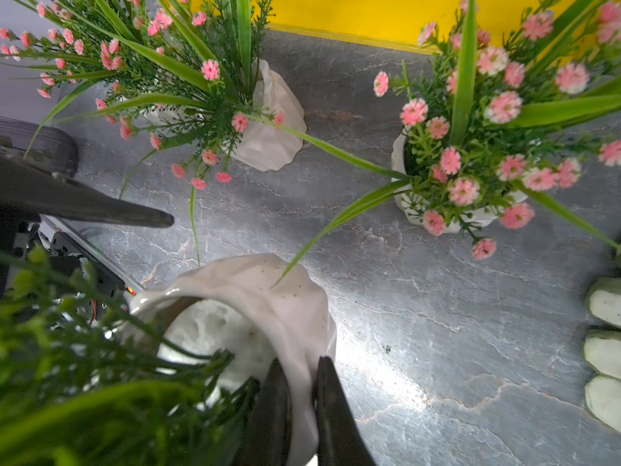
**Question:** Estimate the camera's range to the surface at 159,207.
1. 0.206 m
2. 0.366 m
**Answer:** 2. 0.366 m

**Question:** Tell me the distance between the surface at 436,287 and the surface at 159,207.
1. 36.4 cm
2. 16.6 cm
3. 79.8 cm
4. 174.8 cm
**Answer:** 1. 36.4 cm

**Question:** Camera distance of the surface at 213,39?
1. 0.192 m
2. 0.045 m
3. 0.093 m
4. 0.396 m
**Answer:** 1. 0.192 m

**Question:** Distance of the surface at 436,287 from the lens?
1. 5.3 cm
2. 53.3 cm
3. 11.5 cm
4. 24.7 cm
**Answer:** 4. 24.7 cm

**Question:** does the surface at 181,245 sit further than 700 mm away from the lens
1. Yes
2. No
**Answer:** 2. No

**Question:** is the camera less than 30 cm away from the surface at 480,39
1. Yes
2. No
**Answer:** 1. Yes

